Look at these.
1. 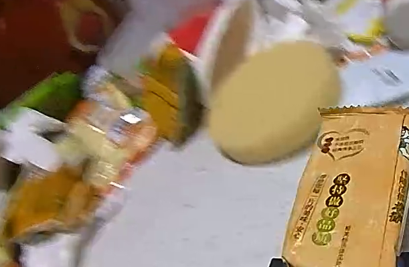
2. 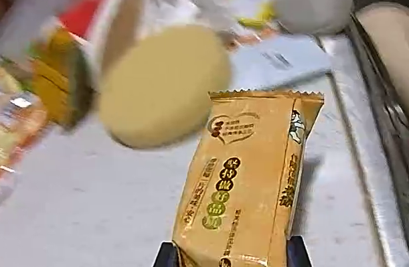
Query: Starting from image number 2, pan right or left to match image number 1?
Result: left
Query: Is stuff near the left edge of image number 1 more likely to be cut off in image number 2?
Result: yes
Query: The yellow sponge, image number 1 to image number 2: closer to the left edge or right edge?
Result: left edge
